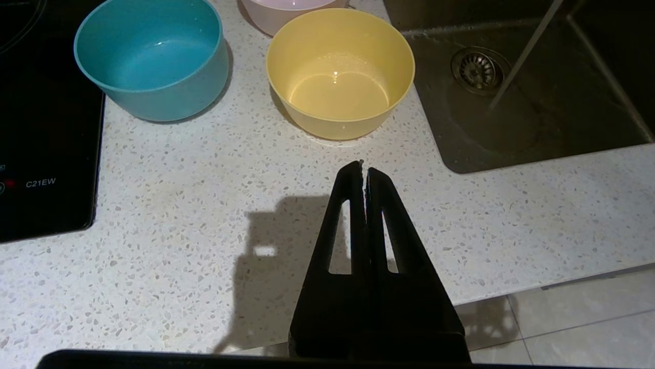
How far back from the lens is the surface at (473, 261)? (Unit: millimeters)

roughly 267 mm

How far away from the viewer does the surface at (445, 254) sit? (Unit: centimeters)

roughly 26.8 cm

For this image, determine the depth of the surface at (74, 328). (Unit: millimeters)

roughly 237 mm

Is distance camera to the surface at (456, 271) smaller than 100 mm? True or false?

false

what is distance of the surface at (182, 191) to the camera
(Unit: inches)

roughly 11.1 in

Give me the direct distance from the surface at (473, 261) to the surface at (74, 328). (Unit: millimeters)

roughly 303 mm

